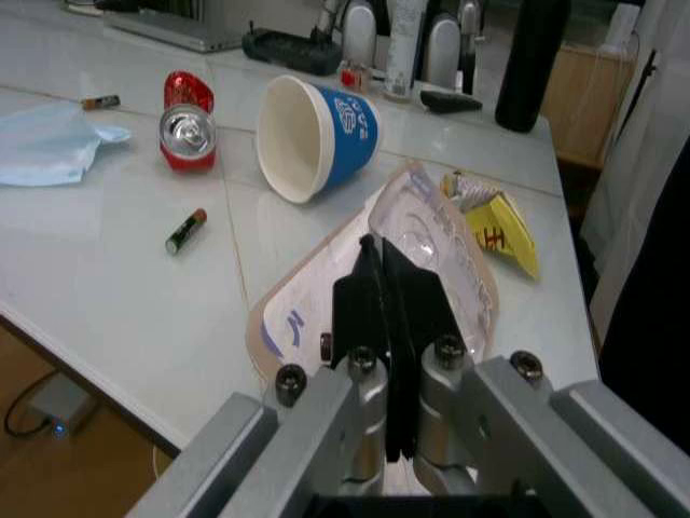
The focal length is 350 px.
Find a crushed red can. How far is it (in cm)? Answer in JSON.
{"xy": [184, 120], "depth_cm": 34.8}
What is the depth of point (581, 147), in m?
1.815
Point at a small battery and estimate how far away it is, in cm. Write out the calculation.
Position in the image: (185, 230)
Edge pixels: (167, 251), (204, 209)
Size in pixels = sqrt((204 - 167)**2 + (251 - 209)**2) = 56 px
True size ~ 4.1 cm
Depth = focal length * true size / size in pixels = 350 * 4.1 / 56 = 25.6 cm
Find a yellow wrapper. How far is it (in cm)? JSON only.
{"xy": [498, 221], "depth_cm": 29.3}
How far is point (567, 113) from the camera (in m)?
1.783
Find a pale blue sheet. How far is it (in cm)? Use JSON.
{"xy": [47, 142], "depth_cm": 35.8}
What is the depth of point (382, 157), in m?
0.445
